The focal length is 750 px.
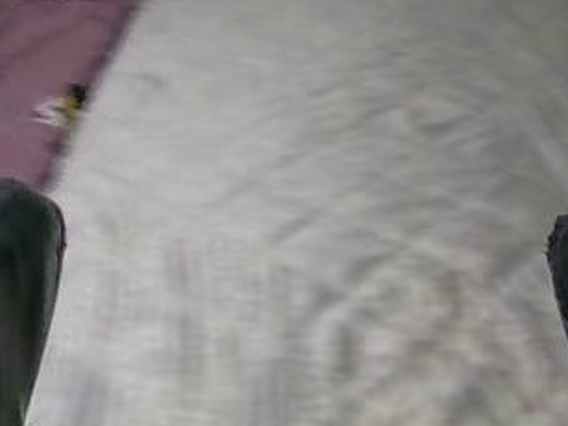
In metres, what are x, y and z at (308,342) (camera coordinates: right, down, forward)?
(0.019, 0.106, 0.621)

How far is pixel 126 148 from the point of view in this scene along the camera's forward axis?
0.891 metres

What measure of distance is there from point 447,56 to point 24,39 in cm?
63.0

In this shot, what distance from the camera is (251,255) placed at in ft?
2.353

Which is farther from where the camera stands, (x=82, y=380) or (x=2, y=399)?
(x=82, y=380)

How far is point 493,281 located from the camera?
678 millimetres

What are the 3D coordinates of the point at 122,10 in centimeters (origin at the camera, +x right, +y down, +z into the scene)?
(-27.0, -33.8, 122.6)

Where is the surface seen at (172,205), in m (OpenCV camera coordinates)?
(-0.119, -0.008, 0.789)

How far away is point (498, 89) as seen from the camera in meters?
0.995

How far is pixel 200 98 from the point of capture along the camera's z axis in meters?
0.998

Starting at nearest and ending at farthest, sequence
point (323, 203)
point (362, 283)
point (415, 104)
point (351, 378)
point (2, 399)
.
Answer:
point (2, 399) → point (351, 378) → point (362, 283) → point (323, 203) → point (415, 104)

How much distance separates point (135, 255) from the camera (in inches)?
28.38

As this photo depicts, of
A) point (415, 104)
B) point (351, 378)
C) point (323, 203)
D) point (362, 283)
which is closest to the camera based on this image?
point (351, 378)

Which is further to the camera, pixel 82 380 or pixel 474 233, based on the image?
pixel 474 233

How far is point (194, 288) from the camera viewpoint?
678 millimetres

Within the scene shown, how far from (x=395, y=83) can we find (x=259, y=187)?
12.10 inches

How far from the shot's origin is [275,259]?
27.99 inches

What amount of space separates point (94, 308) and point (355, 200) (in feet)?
0.958

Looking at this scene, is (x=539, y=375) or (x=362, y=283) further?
(x=362, y=283)

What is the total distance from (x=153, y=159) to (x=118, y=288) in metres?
0.231

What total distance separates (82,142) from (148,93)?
5.74 inches

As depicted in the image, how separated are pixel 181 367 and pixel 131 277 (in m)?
0.127

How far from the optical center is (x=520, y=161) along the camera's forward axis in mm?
845
